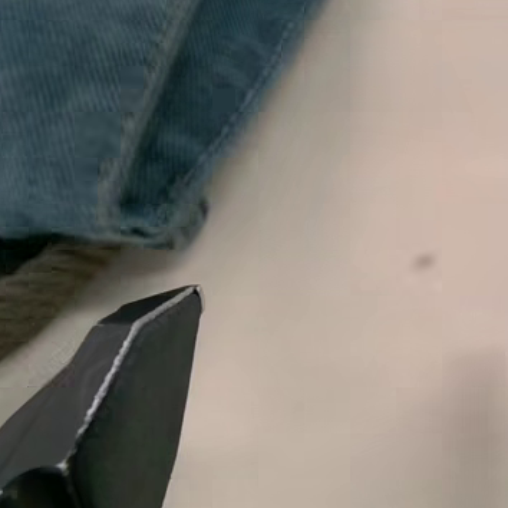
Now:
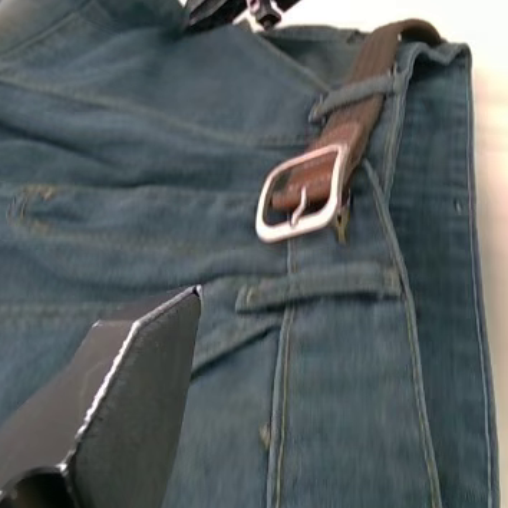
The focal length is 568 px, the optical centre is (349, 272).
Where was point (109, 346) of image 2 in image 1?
on the gripper
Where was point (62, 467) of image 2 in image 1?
on the gripper
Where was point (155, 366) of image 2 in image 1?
on the gripper
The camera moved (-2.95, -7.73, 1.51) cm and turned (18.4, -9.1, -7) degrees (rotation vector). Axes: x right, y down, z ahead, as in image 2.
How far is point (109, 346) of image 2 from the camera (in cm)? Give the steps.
Match in image 1: it moves with the camera, so can't triangulate
Depth: about 7.2 cm
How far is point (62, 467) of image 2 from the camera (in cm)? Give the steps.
Match in image 1: it moves with the camera, so can't triangulate
Depth: about 5.6 cm
